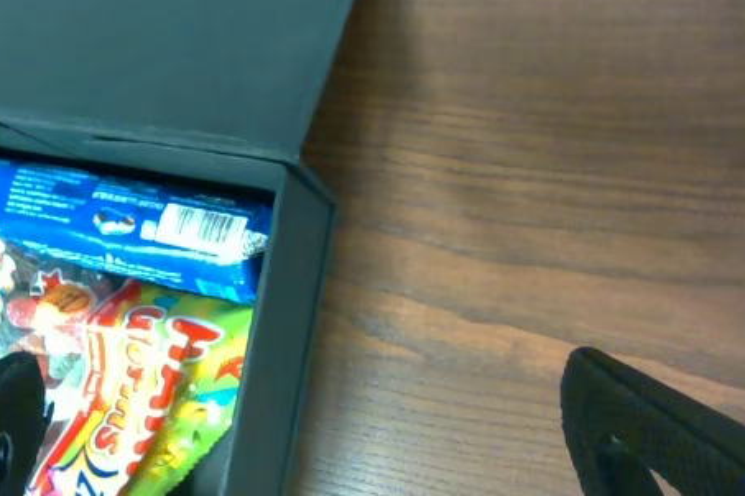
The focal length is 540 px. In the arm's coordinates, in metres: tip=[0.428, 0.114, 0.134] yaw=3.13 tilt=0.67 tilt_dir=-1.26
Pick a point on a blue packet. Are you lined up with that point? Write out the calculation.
Blue packet: at (161, 234)
Where the gripper would land if lowered vertically: (376, 344)
Gap right in the image ≈ -0.080 m
Gap up in the image ≈ 0.044 m
Image right, in the arm's axes = (cos(yaw), sin(yaw)) = (cos(3.13), sin(3.13)) = (-1.000, 0.012)
Image up, in the arm's axes = (-sin(yaw), cos(yaw)) = (-0.012, -1.000)
Move = gap right × image right + gap up × image up = -0.080 × (-1.000, 0.012) + 0.044 × (-0.012, -1.000) = (0.079, -0.045) m
Target = tip + move = (0.428, 0.114) + (0.079, -0.045) = (0.507, 0.069) m
Length of the move = √(0.079² + (-0.045)²) = 0.091 m
Lined up (within 0.02 m)? 0.091 ≥ 0.02, so no
